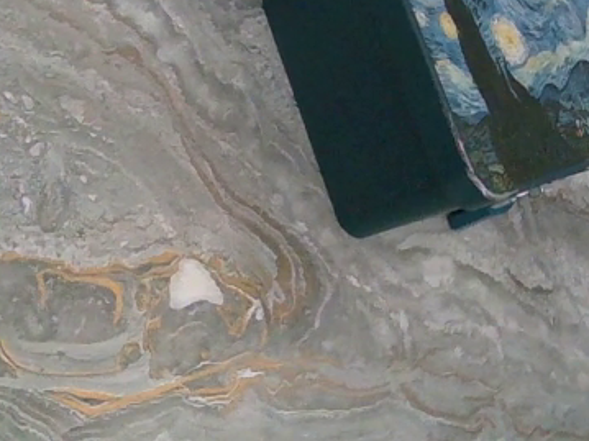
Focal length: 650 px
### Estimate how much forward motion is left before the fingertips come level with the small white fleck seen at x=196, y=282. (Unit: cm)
11.8 centimetres

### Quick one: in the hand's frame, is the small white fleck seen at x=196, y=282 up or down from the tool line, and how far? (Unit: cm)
down 7.3 centimetres

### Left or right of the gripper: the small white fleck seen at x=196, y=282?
left

